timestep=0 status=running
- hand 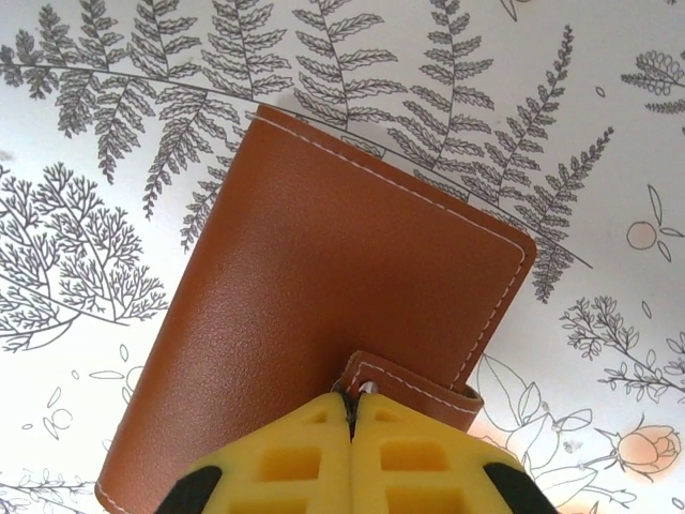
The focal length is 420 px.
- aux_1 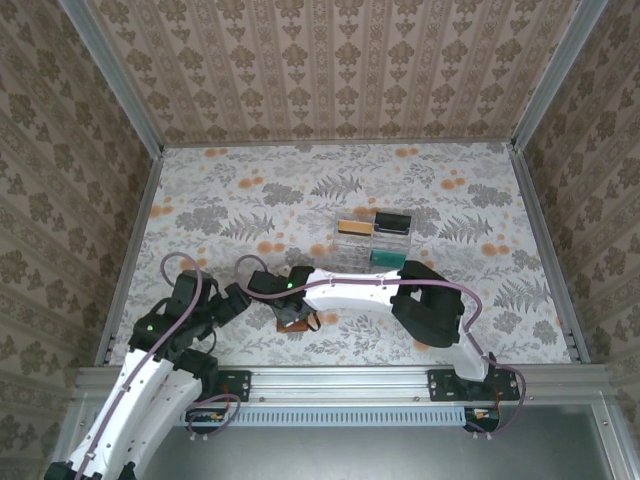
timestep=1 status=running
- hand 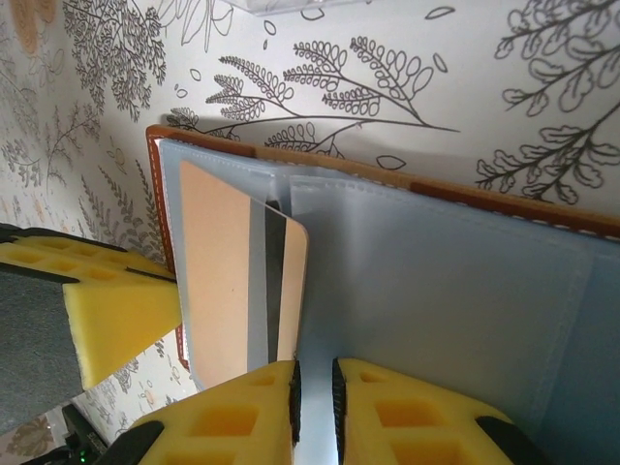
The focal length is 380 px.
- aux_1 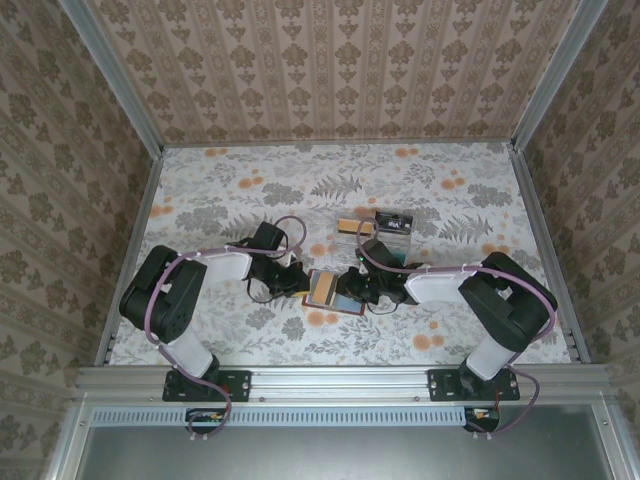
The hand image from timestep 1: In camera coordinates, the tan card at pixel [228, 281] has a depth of 11.4 centimeters.
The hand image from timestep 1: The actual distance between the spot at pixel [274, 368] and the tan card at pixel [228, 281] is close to 3.8 centimeters.
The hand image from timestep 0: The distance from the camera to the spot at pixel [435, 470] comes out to 7.1 centimeters.
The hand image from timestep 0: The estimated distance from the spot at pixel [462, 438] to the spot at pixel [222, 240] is 6.4 centimeters.
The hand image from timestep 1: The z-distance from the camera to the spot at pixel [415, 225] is 7.0 centimeters.
